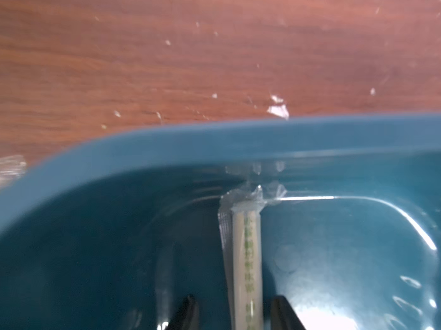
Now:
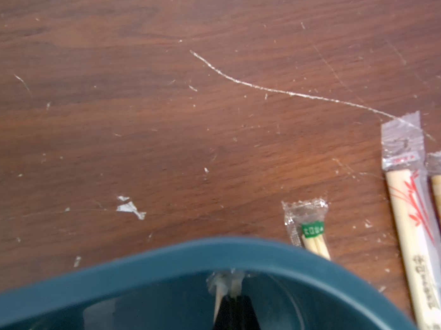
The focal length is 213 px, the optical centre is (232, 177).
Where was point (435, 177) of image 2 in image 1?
out of view
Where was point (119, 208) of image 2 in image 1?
[270, 110]
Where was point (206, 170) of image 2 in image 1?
[373, 91]
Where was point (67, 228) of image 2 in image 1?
[213, 116]
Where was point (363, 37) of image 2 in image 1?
out of view
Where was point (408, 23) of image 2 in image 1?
out of view
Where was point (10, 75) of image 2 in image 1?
out of view
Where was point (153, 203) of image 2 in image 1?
[308, 113]
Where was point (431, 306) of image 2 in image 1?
out of view
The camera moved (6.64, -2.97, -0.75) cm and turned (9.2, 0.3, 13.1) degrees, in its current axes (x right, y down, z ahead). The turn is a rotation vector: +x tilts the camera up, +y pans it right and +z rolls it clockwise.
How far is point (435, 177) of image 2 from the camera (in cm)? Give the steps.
Match in image 1: out of view, so can't triangulate
Estimated depth: about 10.9 cm
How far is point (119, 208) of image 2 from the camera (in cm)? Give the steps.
Match in image 1: (270, 110)
Lens distortion: small
Corrected for the turn = (270, 110) rotated by (-9.2, -0.3, -13.1) degrees = (256, 139)
Shift in x = 256 - 119 = 137 px
Pixels from centre = 256 - 232 = 24 px
Depth = (focal length * move right - pixels from centre * move ahead) / shift = (213 * 6.64 - 24 * (-0.75)) / 137 = (1414.32 - (-18)) / 137 = 1432.32 / 137 = 10.5 cm
